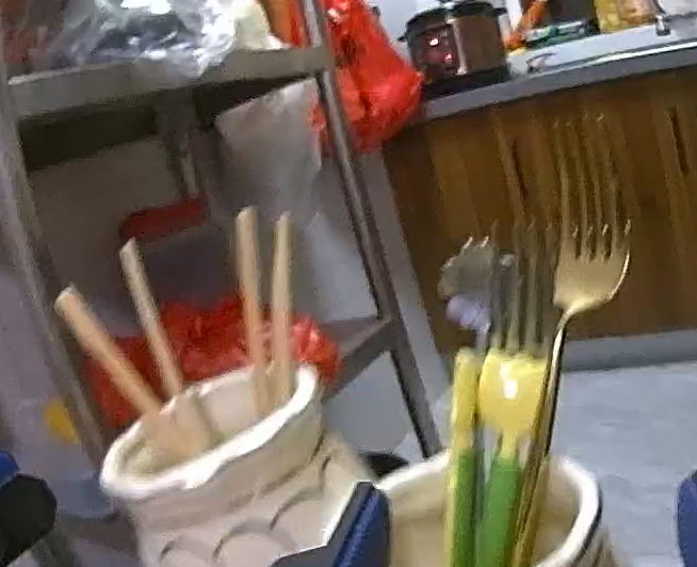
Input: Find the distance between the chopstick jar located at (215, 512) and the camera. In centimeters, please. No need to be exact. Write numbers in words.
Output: eighteen centimetres
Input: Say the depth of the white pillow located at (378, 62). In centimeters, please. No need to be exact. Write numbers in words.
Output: white pillow not visible
